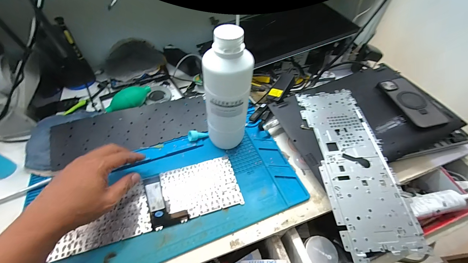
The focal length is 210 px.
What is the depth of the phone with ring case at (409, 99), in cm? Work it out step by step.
Edges: (378, 82), (449, 121)
Actual size: about 18.4 cm
Size in the image = sqrt((449 - 378)^2 + (121 - 82)^2) = 81 px
Distance from the camera = focal length * actual size / size in the image = 210 * 18.4 / 81 = 47.7 cm
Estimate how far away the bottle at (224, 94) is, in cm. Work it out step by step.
Edges: (228, 24), (228, 149)
Actual size: about 22.5 cm
Size in the image = 149 - 24 = 125 px
Distance from the camera = focal length * actual size / size in the image = 210 * 22.5 / 125 = 37.8 cm
